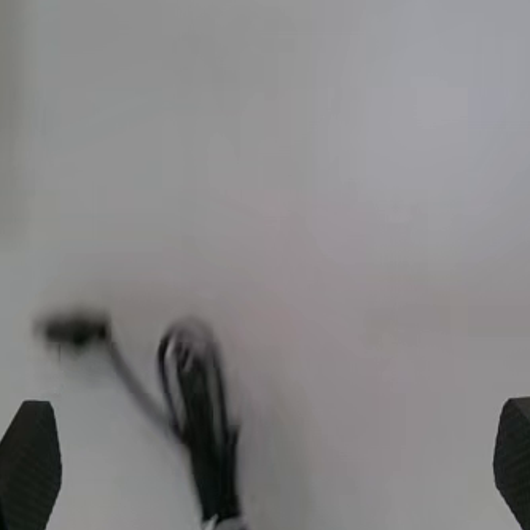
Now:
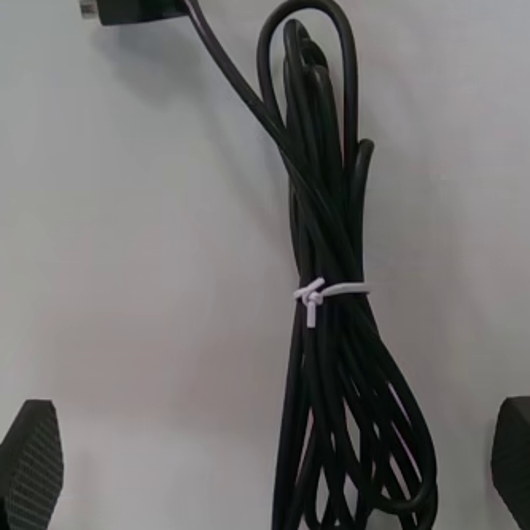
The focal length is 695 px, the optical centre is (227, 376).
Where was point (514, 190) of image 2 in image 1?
[336, 452]
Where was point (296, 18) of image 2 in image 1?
[181, 337]
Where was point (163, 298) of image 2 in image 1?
out of view
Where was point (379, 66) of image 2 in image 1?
[239, 371]
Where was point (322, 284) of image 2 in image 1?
[215, 522]
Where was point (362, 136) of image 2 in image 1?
[233, 416]
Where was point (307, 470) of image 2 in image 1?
out of view
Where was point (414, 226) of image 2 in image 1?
[274, 479]
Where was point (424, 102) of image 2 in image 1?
[271, 395]
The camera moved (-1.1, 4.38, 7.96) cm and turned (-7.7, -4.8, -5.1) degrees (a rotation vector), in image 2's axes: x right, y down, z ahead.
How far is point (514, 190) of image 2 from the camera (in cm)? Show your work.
Match in image 1: (336, 452)
Lens distortion: small
Without the rotation = (336, 452) rotated by (7.7, 4.8, 5.1) degrees = (393, 371)
Disparity in y = 371 − 190 = 181 px
Pixels from centre = 371 − 376 = -5 px
Depth = (focal length × move down − pixels from centre × move ahead) ÷ disparity = (695 × 4.38 − (-5) × 7.96) ÷ 181 = (3044.1 − (-39.8)) ÷ 181 = 3083.9 ÷ 181 = 17.0 cm
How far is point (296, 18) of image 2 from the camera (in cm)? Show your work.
Match in image 1: (181, 337)
Lens distortion: small
Without the rotation = (181, 337) rotated by (7.7, 4.8, 5.1) degrees = (247, 241)
Disparity in y = 241 − 18 = 223 px
Pixels from centre = 241 − 376 = -135 px
Depth = (focal length × move down − pixels from centre × move ahead) ÷ disparity = (695 × 4.38 − (-135) × 7.96) ÷ 223 = (3044.1 − (-1074.6)) ÷ 223 = 4118.7 ÷ 223 = 18.5 cm
